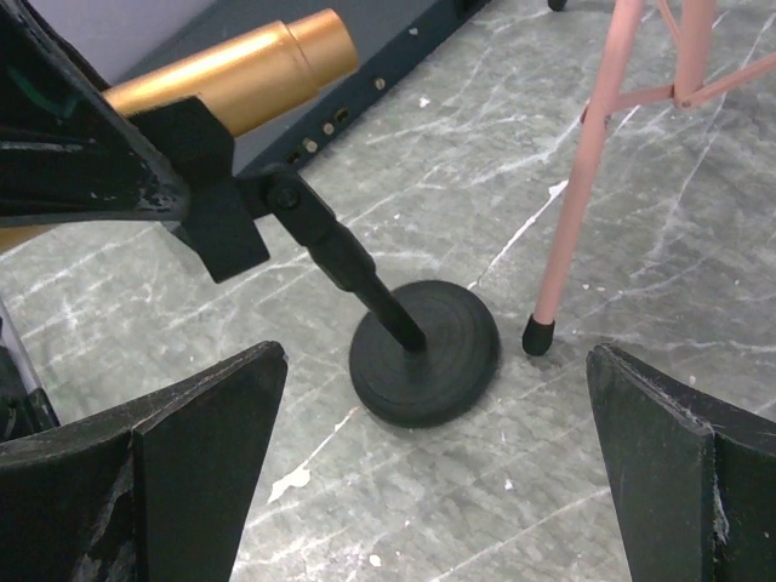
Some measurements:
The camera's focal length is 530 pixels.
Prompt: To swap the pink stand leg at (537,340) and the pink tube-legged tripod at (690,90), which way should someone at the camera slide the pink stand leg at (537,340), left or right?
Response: Right

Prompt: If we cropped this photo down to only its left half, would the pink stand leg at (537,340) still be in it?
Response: No

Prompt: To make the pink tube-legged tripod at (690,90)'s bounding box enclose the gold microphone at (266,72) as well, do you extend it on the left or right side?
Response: Left

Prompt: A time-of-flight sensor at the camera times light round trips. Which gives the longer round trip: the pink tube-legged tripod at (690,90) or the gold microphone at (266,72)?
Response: The pink tube-legged tripod

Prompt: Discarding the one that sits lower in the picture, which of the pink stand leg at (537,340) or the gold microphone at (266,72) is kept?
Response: The gold microphone

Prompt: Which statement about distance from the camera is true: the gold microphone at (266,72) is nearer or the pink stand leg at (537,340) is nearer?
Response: The gold microphone is nearer

